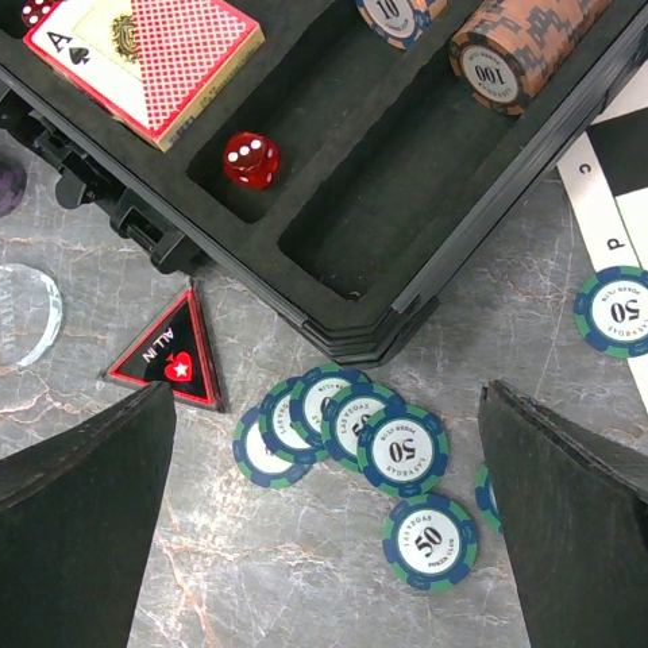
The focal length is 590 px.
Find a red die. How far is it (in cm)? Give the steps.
Pixel: (249, 151)
Endpoints: (225, 154), (279, 166)
Size in pixels = sqrt((279 - 225)^2 + (166 - 154)^2) = 55 px
Physical size ≈ 2.3 cm
Distance from the camera = focal length * physical size / size in pixels = 590 * 2.3 / 55 = 24.7 cm
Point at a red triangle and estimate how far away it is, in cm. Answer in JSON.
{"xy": [169, 358], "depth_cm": 28.6}
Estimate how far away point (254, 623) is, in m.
0.26
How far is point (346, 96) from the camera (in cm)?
25.5
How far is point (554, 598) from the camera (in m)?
0.10
